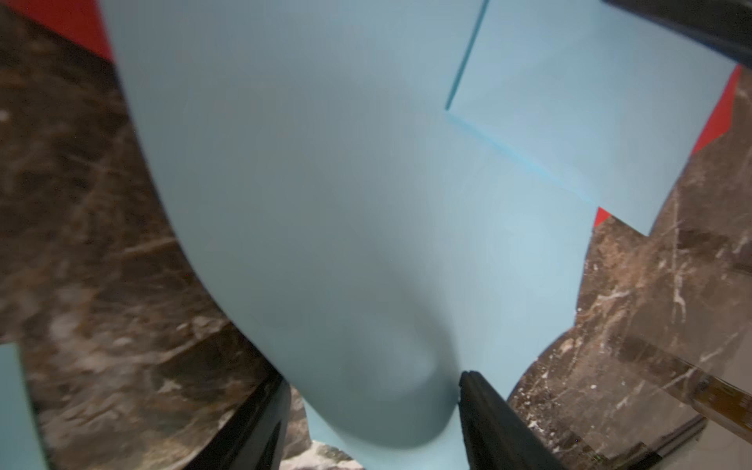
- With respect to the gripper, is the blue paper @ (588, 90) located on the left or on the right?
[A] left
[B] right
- B
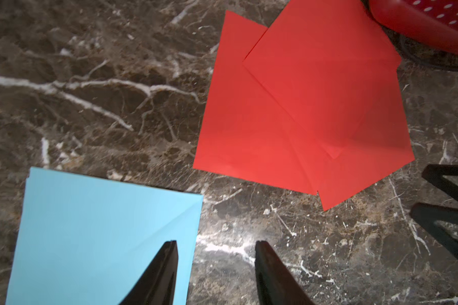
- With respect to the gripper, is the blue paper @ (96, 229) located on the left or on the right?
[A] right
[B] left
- B
